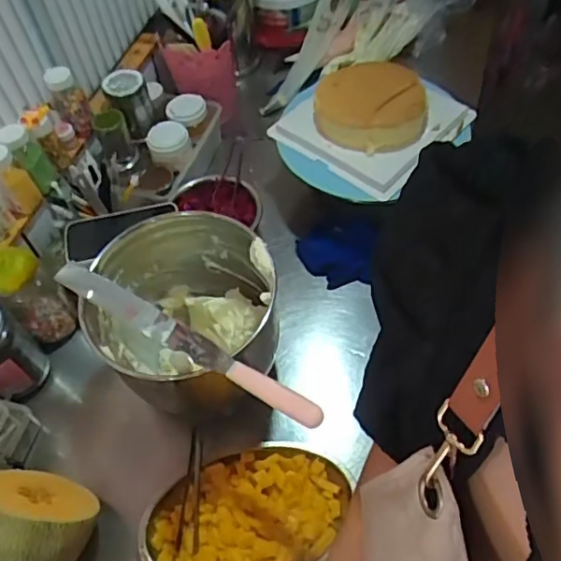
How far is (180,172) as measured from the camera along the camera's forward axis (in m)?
0.984

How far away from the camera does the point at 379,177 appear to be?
2.771 feet

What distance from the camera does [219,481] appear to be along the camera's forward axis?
725 millimetres

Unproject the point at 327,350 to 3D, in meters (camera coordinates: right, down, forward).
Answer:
(0.070, 0.104, 0.847)

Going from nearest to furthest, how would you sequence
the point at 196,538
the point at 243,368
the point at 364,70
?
the point at 243,368 < the point at 196,538 < the point at 364,70

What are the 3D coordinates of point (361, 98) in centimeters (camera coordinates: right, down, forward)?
(12.1, -27.1, 84.8)

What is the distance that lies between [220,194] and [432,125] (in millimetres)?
358

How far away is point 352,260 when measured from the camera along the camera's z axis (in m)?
0.899

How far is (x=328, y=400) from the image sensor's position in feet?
2.668

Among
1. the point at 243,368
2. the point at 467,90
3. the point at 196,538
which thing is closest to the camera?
the point at 243,368

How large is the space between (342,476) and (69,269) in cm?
42.8

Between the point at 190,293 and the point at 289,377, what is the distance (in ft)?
0.635

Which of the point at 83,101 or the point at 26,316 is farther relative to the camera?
the point at 83,101

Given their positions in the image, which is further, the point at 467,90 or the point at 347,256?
the point at 467,90

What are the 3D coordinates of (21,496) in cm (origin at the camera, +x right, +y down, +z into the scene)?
(-29.7, 24.8, 65.2)

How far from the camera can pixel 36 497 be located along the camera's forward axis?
2.165ft

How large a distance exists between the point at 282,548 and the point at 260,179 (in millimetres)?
625

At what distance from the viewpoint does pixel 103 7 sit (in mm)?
1006

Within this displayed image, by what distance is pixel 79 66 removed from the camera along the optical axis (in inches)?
38.21

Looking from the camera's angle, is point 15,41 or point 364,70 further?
point 364,70

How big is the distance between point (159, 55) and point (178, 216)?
502 millimetres

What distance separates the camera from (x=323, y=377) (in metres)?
0.825

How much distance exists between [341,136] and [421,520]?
643 mm
